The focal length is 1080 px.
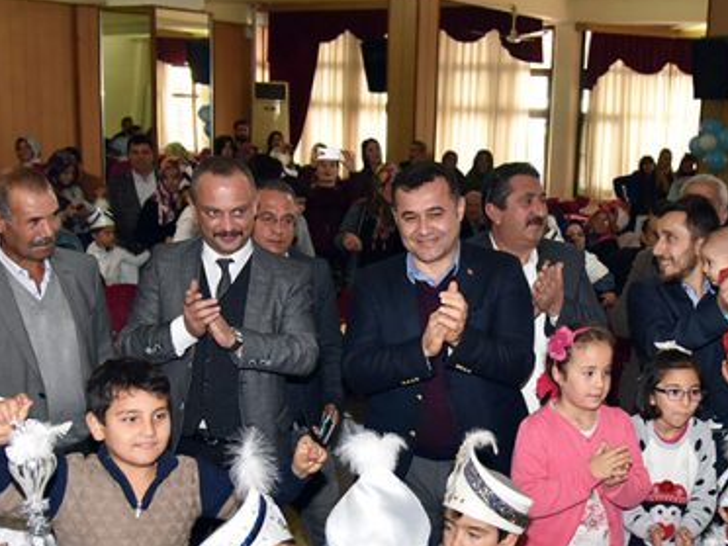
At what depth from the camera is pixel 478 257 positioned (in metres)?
3.19

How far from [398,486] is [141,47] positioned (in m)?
7.48

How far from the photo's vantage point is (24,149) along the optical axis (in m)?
12.4

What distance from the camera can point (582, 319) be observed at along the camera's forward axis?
3.59 meters

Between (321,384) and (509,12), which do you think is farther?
(509,12)

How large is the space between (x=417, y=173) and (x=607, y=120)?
15.3 meters

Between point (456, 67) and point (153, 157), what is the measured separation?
8.94m

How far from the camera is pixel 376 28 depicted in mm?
16621

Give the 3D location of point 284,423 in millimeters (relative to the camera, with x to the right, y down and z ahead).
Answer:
(-245, 466, 3323)

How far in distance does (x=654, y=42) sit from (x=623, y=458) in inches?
610

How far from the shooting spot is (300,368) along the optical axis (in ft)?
10.4

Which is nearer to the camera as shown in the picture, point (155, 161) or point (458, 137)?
point (155, 161)

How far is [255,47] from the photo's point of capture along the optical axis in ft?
56.4

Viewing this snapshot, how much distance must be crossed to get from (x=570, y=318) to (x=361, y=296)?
791 millimetres

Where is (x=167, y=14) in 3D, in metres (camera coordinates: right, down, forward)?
(-1.62, -2.12, 9.11)

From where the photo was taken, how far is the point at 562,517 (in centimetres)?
295

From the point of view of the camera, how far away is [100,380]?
2.58 metres

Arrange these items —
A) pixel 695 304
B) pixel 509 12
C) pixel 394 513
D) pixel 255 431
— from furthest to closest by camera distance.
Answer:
1. pixel 509 12
2. pixel 695 304
3. pixel 255 431
4. pixel 394 513

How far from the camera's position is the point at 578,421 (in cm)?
299

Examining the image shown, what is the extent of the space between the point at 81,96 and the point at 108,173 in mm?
5942

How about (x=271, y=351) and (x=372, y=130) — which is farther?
(x=372, y=130)

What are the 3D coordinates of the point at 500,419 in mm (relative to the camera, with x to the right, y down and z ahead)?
(396, 427, 3128)

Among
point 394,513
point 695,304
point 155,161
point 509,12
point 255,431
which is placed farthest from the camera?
point 509,12
